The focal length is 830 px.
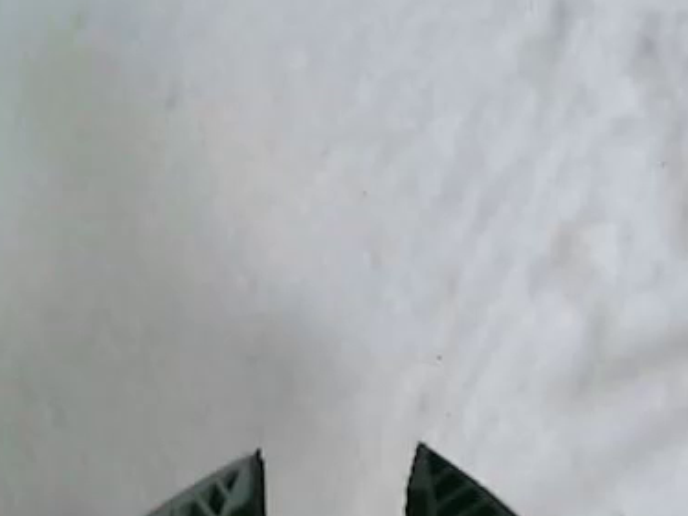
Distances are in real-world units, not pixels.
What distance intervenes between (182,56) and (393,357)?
0.09m

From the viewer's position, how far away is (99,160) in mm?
207

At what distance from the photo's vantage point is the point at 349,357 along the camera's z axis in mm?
183

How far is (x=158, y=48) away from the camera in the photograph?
0.699 feet

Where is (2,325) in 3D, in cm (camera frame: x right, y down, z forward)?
(-8.3, 1.7, 19.9)

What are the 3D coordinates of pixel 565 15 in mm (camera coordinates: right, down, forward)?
(50, -55, 196)

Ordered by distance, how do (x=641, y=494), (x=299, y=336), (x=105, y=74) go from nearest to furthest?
(x=641, y=494)
(x=299, y=336)
(x=105, y=74)

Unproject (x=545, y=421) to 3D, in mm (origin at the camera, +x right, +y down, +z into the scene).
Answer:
(42, 34, 172)

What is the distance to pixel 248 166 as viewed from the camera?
0.20 metres

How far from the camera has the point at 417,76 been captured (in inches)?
7.81

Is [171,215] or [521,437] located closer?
[521,437]

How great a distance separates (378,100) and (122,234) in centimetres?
6.9

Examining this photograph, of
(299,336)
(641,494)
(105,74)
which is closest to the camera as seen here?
(641,494)

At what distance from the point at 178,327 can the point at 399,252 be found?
5.4 centimetres

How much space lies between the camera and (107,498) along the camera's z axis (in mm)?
183

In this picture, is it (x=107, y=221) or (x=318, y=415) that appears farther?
(x=107, y=221)

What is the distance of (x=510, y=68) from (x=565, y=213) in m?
0.04

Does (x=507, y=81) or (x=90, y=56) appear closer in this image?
(x=507, y=81)

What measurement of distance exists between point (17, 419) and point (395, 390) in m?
0.09

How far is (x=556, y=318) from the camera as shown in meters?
0.18

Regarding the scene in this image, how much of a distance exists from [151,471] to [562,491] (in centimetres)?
8.9

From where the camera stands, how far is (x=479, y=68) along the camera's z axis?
0.644 feet

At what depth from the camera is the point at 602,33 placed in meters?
0.19
